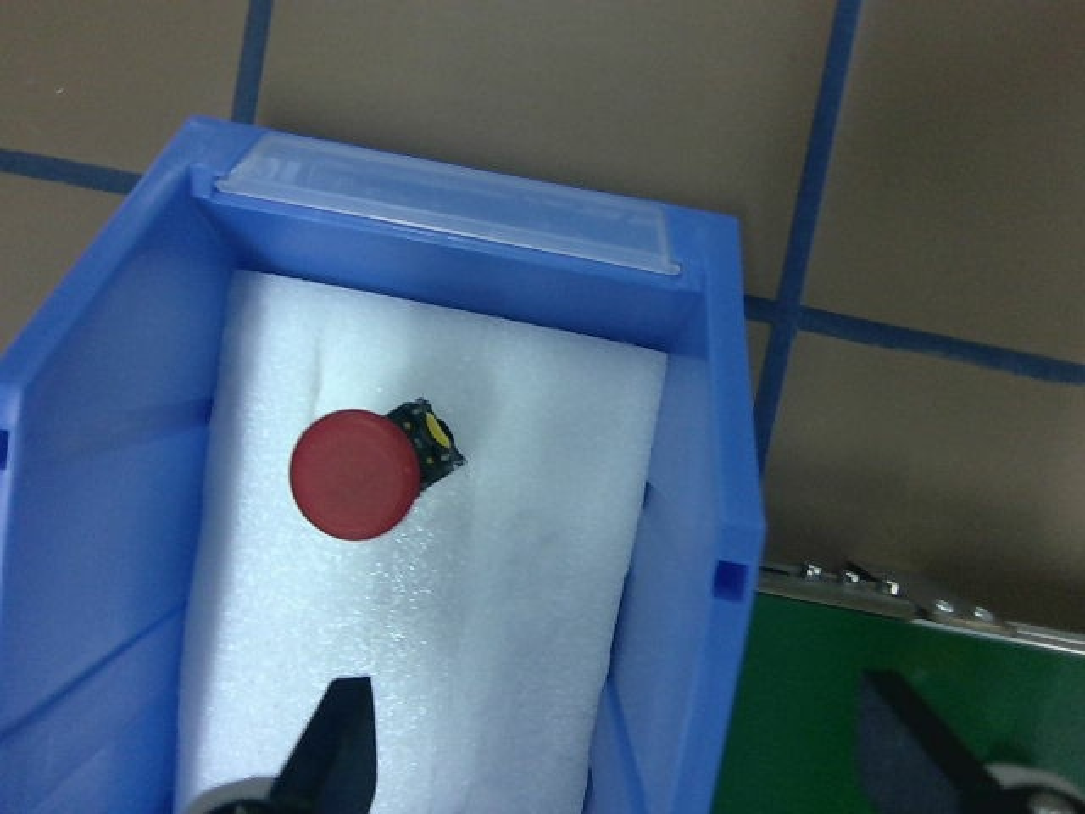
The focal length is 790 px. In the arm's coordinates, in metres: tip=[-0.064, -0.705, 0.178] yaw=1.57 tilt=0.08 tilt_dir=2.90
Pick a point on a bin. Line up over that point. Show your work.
Bin: at (107, 377)
Going straight down, the gripper lands at: (575, 541)
Offset right in the image ≈ -0.141 m
Offset up in the image ≈ 0.068 m
Image right, in the arm's axes = (cos(yaw), sin(yaw)) = (cos(1.57), sin(1.57)) = (0.001, 1.000)
Image up, in the arm's axes = (-sin(yaw), cos(yaw)) = (-1.000, 0.001)
Move = offset right · image right + offset up · image up = -0.141 · (0.001, 1.000) + 0.068 · (-1.000, 0.001) = (-0.068, -0.141) m
New position = tip + move = (-0.064, -0.705) + (-0.068, -0.141) = (-0.132, -0.846) m
Distance to move = √((-0.068)² + (-0.141)²) = 0.157 m
Lined up to begin with (within 0.02 m)? 0.157 ≥ 0.02, so no
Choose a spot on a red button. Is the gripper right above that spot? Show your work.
Red button: at (356, 475)
Going straight down, the gripper lands at: (575, 541)
Offset right in the image ≈ -0.066 m
Offset up in the image ≈ 0.037 m
Image right, in the arm's axes = (cos(yaw), sin(yaw)) = (cos(1.57), sin(1.57)) = (0.001, 1.000)
Image up, in the arm's axes = (-sin(yaw), cos(yaw)) = (-1.000, 0.001)
Move = offset right · image right + offset up · image up = -0.066 · (0.001, 1.000) + 0.037 · (-1.000, 0.001) = (-0.037, -0.066) m
New position = tip + move = (-0.064, -0.705) + (-0.037, -0.066) = (-0.101, -0.771) m
Distance to move = √((-0.037)² + (-0.066)²) = 0.076 m
Lined up (within 0.02 m)? 0.076 ≥ 0.02, so no
